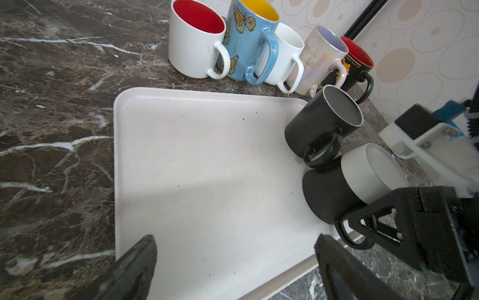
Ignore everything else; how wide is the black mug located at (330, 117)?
8.0cm.

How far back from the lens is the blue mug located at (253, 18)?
25.5cm.

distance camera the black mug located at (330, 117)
24.2cm.

